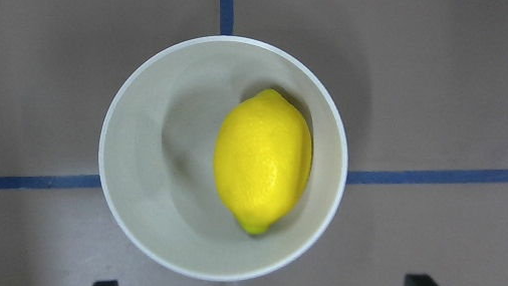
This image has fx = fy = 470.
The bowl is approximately 15.2 centimetres in width.
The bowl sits 34.2 centimetres from the camera.
